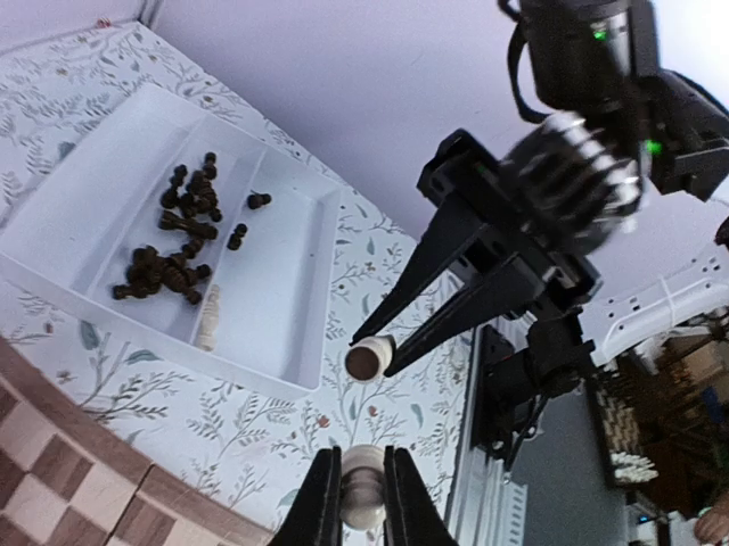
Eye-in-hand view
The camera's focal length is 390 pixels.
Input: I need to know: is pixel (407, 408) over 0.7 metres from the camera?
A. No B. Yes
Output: A. No
